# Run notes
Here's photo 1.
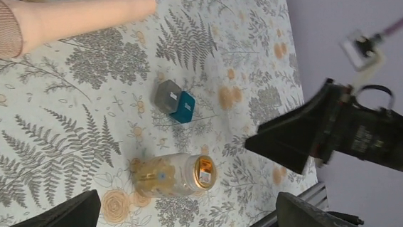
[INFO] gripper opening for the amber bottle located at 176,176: 47 mm
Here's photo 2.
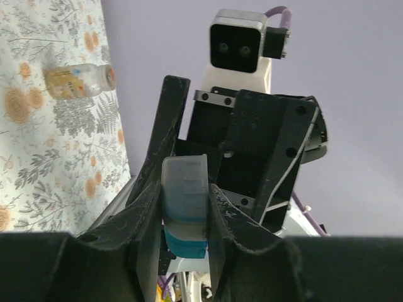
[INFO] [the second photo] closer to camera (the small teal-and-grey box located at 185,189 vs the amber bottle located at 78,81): the small teal-and-grey box
